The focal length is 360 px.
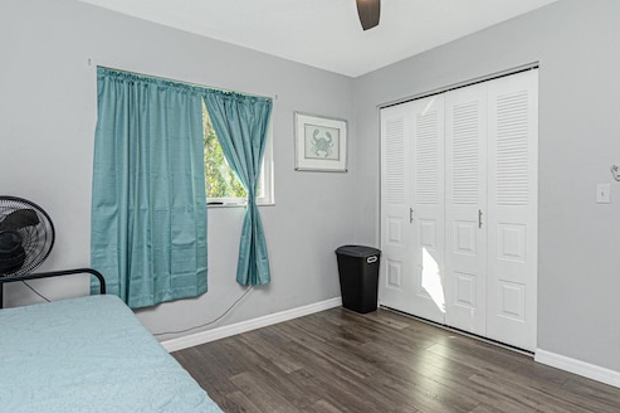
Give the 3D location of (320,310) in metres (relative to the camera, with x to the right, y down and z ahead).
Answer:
(0.12, 1.08, 3.71)

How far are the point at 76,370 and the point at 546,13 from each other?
3304 millimetres

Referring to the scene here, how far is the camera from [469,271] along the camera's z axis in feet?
9.60

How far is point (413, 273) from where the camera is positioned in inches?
135

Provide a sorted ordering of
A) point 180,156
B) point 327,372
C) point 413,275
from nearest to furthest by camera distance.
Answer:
point 327,372 → point 180,156 → point 413,275

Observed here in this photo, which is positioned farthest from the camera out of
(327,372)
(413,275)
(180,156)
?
(413,275)

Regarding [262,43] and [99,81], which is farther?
[262,43]

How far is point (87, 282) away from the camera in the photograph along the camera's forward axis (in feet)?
8.38

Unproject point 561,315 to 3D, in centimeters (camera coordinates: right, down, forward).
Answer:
(174, 75, 233)

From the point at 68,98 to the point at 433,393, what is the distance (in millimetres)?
3006

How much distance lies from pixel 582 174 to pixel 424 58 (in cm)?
168

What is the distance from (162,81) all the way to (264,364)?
2258mm

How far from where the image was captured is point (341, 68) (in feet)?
12.3

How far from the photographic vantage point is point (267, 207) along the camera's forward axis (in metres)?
3.38

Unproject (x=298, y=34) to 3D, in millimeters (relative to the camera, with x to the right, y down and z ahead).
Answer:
(-82, -1404, 2943)

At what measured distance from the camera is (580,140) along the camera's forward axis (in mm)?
2230

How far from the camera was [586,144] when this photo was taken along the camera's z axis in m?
2.20

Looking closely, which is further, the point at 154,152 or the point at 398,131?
the point at 398,131

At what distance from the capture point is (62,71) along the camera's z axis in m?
2.47

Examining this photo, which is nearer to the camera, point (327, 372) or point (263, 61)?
point (327, 372)

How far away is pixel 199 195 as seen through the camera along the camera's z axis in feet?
9.73

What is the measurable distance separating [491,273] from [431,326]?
0.77 m

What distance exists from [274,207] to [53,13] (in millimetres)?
2069
